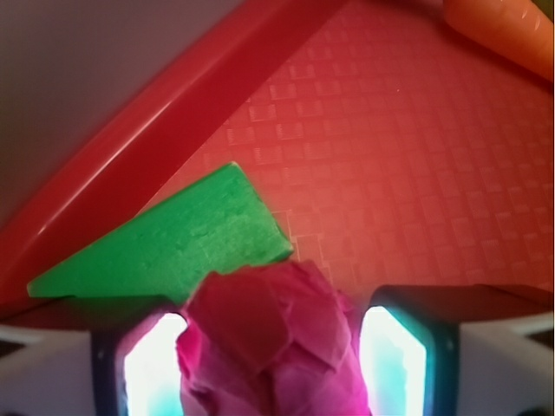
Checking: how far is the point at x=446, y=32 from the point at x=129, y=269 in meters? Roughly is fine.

0.16 meters

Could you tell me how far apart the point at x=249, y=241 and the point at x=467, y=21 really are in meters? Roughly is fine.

0.13 meters

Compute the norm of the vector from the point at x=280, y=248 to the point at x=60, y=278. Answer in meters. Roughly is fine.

0.06 meters

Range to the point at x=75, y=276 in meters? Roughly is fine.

0.08 meters

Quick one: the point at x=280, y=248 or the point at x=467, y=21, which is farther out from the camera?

The point at x=467, y=21

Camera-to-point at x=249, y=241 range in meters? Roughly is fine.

0.08 meters

